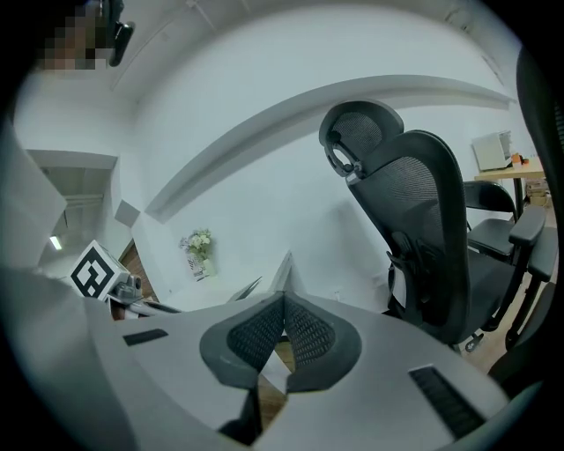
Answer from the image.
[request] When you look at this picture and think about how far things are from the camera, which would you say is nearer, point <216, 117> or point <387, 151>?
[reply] point <387, 151>
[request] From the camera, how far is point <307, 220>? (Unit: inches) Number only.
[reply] 28.8
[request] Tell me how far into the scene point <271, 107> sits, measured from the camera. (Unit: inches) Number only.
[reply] 21.5
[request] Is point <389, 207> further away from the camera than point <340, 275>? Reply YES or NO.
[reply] NO.
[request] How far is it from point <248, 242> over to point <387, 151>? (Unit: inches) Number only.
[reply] 31.4
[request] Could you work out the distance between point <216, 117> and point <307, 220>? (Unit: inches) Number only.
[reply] 32.0
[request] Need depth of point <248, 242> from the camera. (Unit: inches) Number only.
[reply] 32.4
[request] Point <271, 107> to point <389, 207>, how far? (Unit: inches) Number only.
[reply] 27.5
